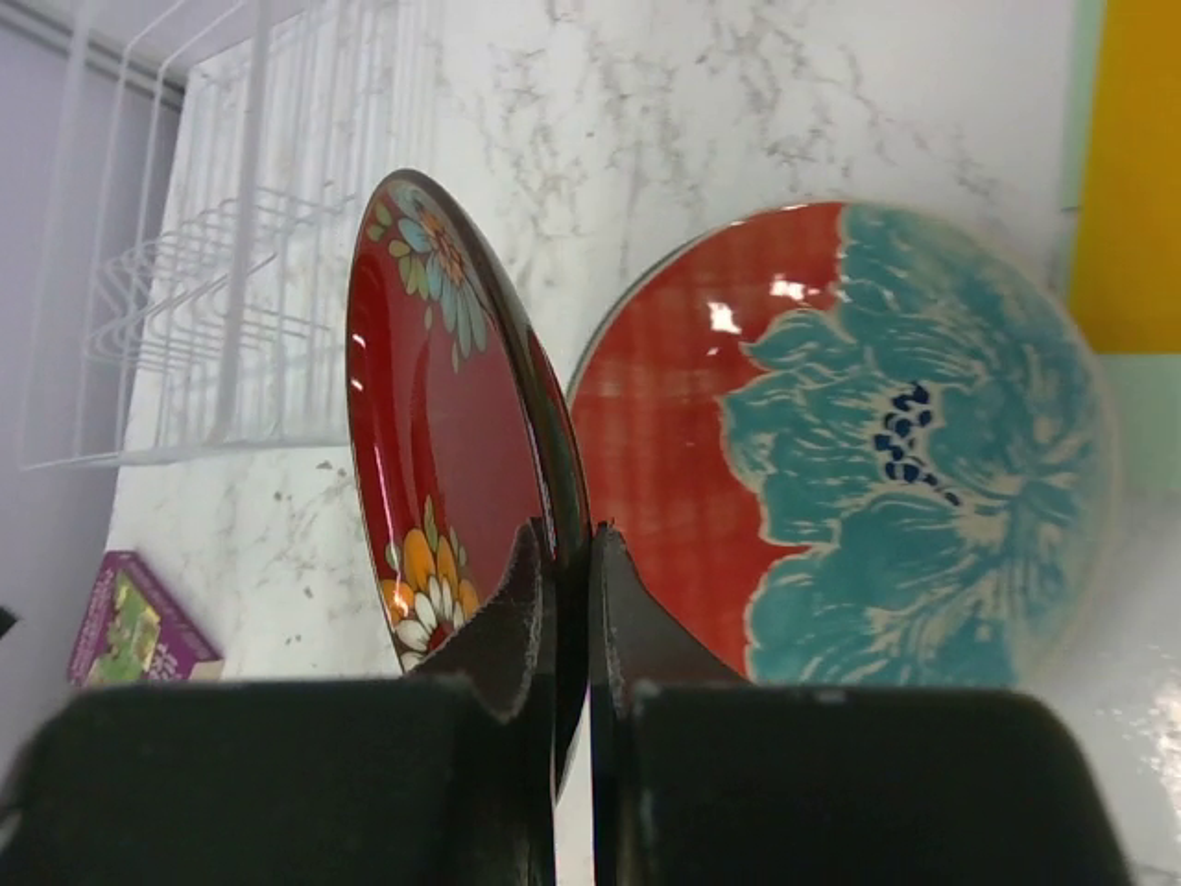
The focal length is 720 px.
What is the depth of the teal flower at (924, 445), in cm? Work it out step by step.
Actual span ≈ 13.4 cm
Endpoints: (726, 445), (1106, 445)
Apparent span = 1106 − 726 = 380 px
Distance from the camera = focal length × actual span ÷ apparent span = 720 × 13.4 ÷ 380 = 25.4 cm
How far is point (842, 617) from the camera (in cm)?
26.9
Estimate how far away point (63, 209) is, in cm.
71.2
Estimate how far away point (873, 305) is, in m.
0.28
